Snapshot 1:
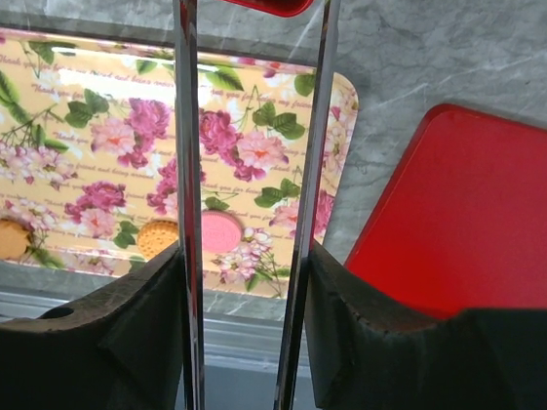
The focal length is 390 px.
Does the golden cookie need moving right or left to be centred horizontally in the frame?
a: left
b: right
b
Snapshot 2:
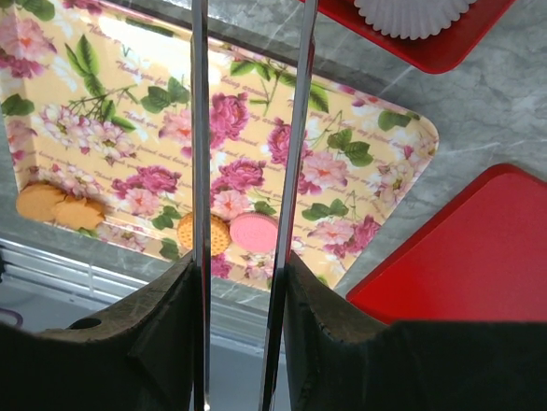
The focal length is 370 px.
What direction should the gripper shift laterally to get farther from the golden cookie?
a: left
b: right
b
